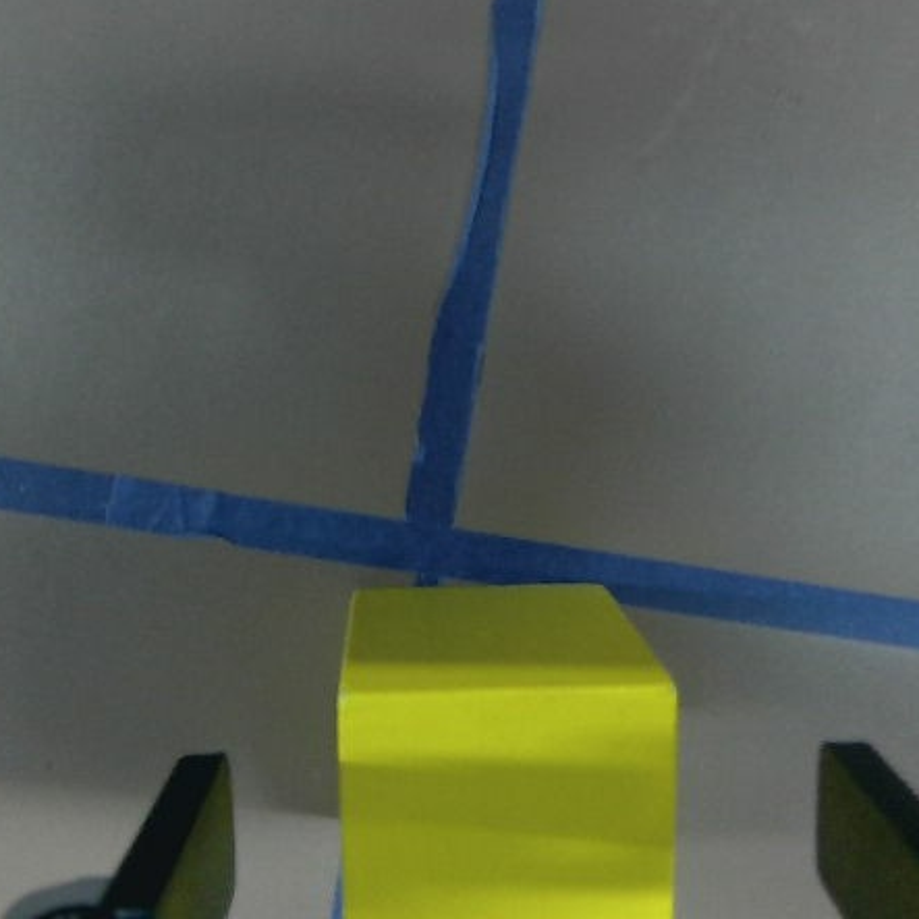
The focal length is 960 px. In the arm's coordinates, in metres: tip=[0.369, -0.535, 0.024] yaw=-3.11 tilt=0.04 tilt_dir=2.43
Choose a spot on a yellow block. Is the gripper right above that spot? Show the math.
Yellow block: pixel (509, 712)
Spot straight below the gripper: (517, 769)
Offset right in the picture ≈ -0.003 m
Offset up in the picture ≈ 0.020 m
Picture right, in the arm's axes = (cos(yaw), sin(yaw)) = (cos(-3.11), sin(-3.11)) = (-1.000, -0.032)
Picture up, in the arm's axes = (-sin(yaw), cos(yaw)) = (0.032, -1.000)
Move = offset right × picture right + offset up × picture up = -0.003 × (-1.000, -0.032) + 0.020 × (0.032, -1.000) = (0.004, -0.020) m
Target = tip + move = (0.369, -0.535) + (0.004, -0.020) = (0.373, -0.555) m
Distance to move = √(0.004² + (-0.020)²) = 0.02040 m
Lined up (within 0.02 m)? 0.02040 ≥ 0.02, so no
